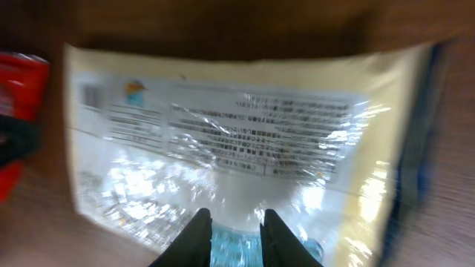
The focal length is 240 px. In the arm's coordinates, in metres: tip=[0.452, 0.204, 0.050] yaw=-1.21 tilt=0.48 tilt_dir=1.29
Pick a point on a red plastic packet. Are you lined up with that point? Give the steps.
Red plastic packet: at (24, 67)
Spot straight below the gripper: (270, 178)
Gap right in the picture ≈ -0.209 m
Gap up in the picture ≈ 0.072 m
Picture right, in the arm's axes = (cos(yaw), sin(yaw)) = (cos(-1.21), sin(-1.21)) = (0.353, -0.936)
Picture up, in the arm's axes = (-sin(yaw), cos(yaw)) = (0.936, 0.353)
Move = gap right · picture right + gap up · picture up = -0.209 · (0.353, -0.936) + 0.072 · (0.936, 0.353) = (-0.006, 0.221) m
Goal = tip + move = (0.452, 0.204) + (-0.006, 0.221) = (0.446, 0.425) m
Distance to move = √((-0.006)² + 0.221²) = 0.221 m
Lined up (within 0.02 m)? 0.221 ≥ 0.02, so no
